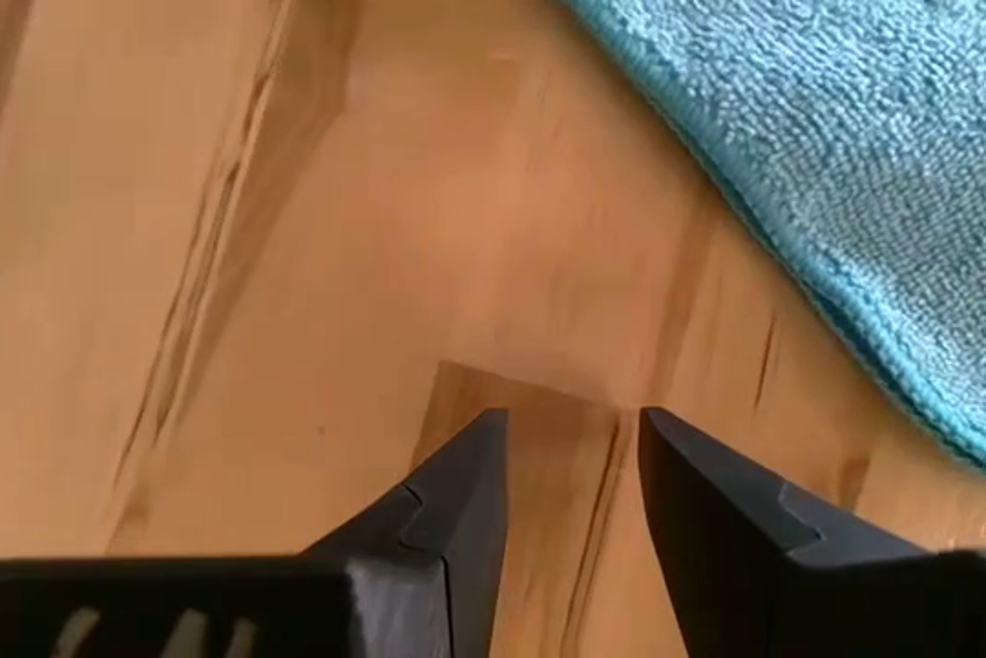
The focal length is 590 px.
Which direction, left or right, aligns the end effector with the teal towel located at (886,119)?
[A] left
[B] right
[B]
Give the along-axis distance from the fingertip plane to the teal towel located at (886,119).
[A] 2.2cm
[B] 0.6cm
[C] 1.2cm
[A]
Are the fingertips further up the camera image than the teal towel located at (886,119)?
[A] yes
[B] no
[B]
